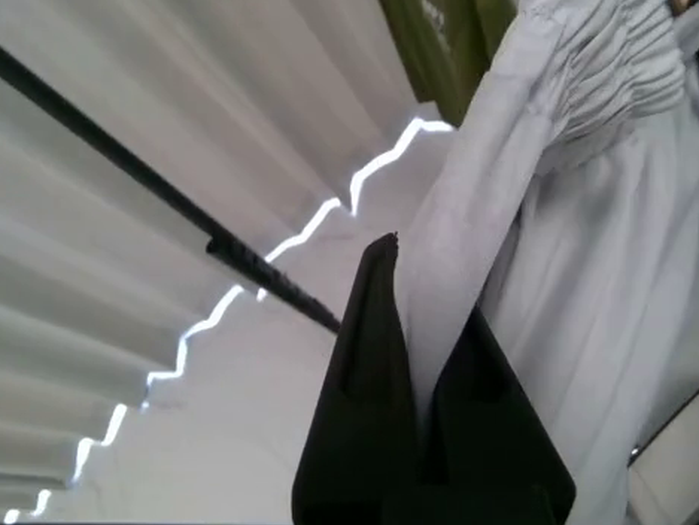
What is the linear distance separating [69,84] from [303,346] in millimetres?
864

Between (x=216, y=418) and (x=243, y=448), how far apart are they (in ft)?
0.48

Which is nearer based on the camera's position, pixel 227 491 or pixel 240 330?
pixel 227 491

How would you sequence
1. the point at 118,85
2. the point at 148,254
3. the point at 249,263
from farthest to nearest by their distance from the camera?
the point at 148,254
the point at 118,85
the point at 249,263

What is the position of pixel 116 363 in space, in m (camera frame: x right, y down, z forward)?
(-0.727, 0.316, 1.522)

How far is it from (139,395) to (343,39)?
4.195 feet

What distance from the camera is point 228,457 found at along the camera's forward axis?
1343 mm

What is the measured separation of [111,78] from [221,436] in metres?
0.97

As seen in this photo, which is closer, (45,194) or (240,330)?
(45,194)

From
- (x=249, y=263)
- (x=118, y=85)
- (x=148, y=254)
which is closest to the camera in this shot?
(x=249, y=263)

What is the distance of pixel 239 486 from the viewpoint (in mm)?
1283

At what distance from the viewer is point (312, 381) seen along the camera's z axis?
1.33 metres

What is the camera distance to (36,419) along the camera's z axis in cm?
144.3

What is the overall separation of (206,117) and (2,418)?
1.03m

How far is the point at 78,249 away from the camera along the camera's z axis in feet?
4.16

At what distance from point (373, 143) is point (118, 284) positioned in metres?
0.88

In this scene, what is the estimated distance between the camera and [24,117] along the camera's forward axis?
1035 millimetres

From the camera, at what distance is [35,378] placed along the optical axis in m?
1.37

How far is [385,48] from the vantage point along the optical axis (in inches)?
54.38

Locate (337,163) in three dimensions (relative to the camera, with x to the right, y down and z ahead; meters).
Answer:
(-0.037, -0.315, 1.547)

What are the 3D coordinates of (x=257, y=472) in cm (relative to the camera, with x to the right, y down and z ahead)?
(-24.4, 55.5, 128.0)

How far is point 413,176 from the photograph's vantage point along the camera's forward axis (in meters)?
1.52

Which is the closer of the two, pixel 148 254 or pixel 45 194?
pixel 45 194
